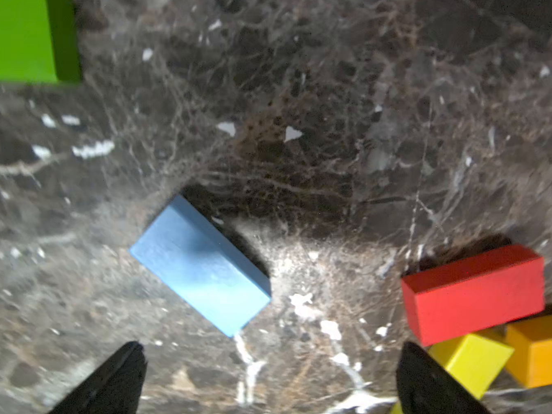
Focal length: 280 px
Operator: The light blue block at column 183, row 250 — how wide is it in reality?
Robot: roughly 0.031 metres
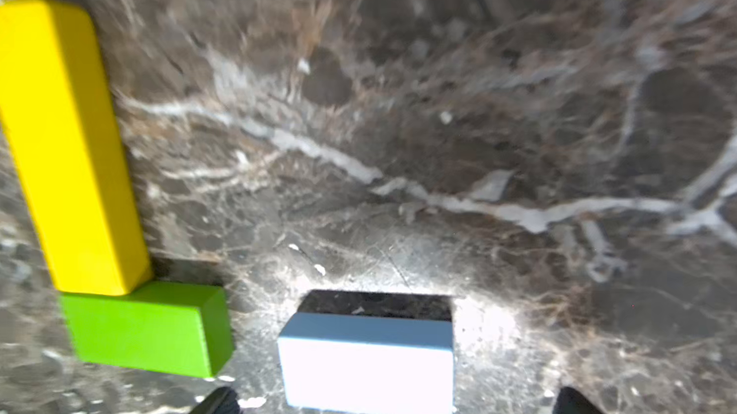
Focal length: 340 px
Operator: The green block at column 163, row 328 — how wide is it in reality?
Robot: roughly 0.031 metres
